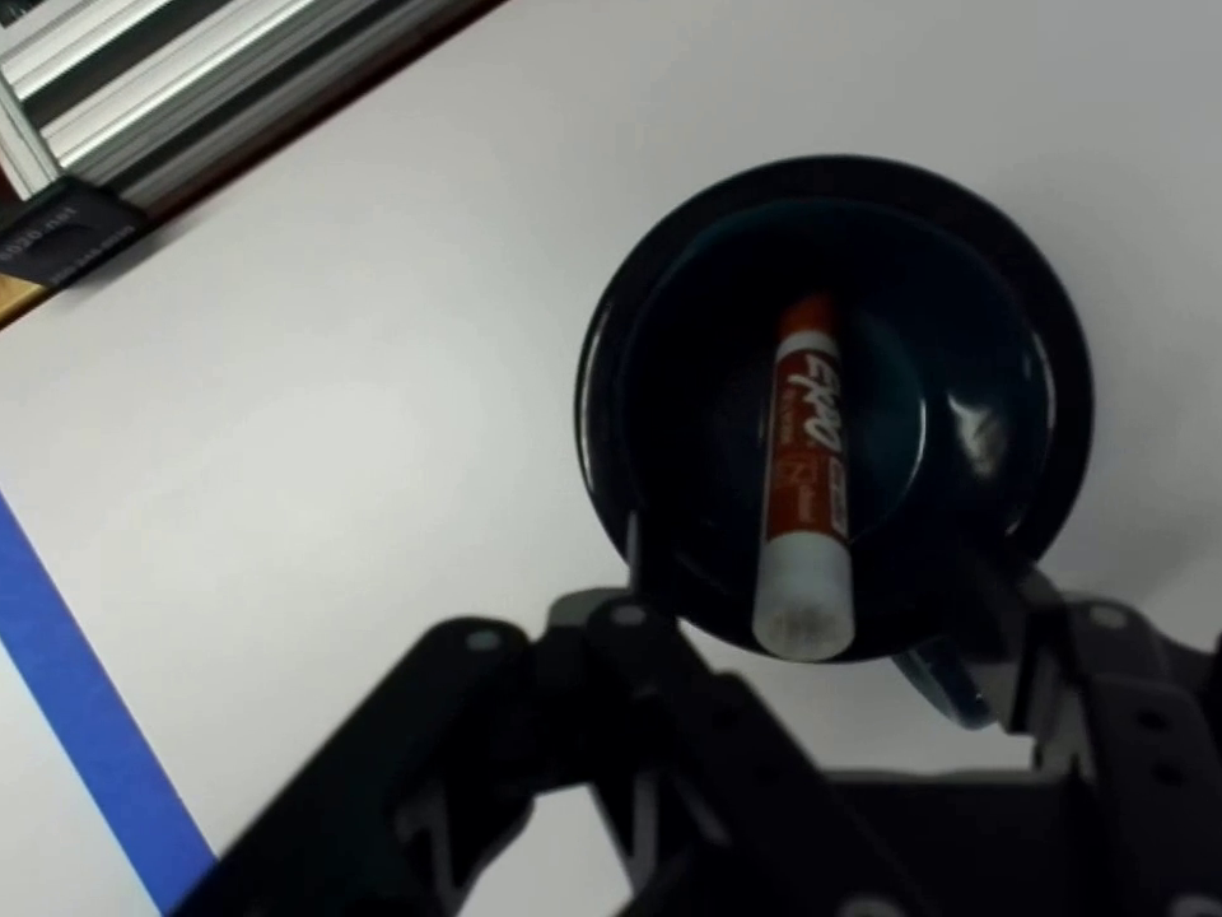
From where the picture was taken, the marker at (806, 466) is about 8 inches away.
